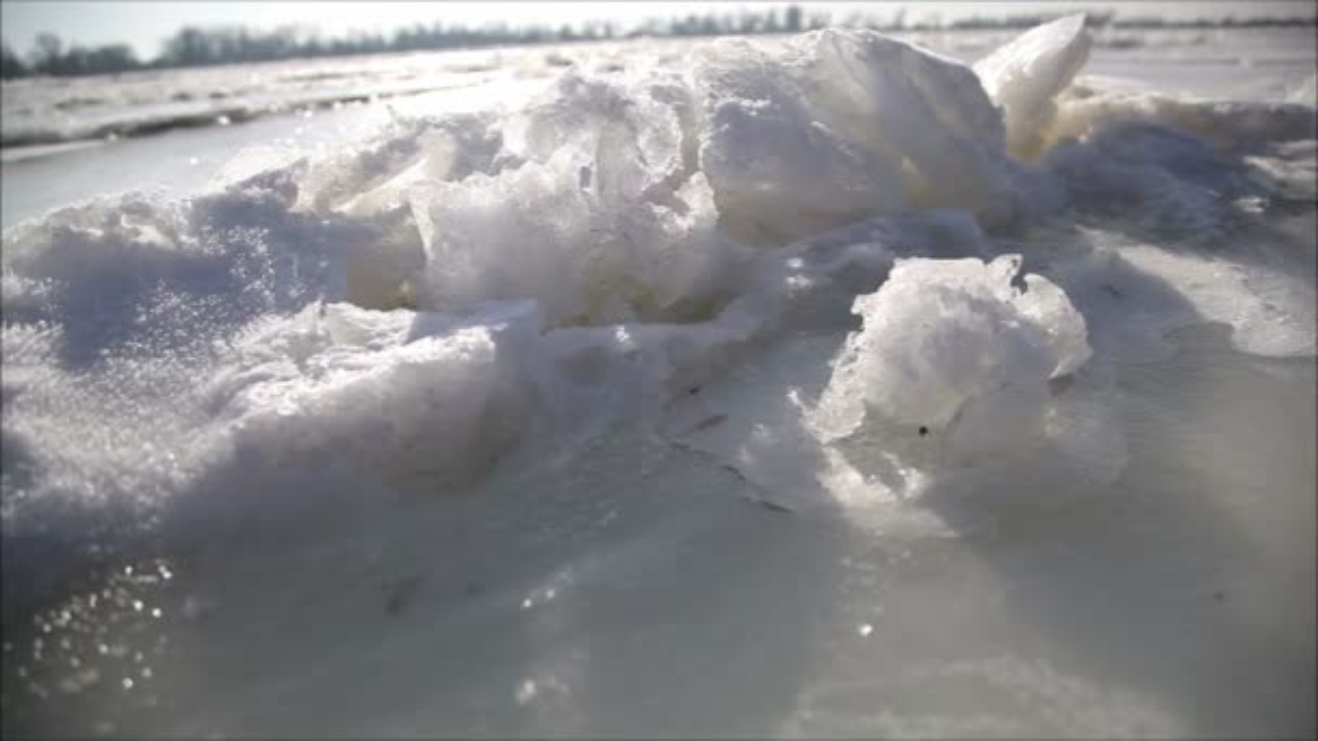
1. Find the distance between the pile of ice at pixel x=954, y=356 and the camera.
It's roughly 66.8 centimeters from the lens.
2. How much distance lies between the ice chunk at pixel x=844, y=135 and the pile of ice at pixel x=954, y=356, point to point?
It's about 54.2 centimeters.
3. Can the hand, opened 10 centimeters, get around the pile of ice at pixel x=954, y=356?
No.
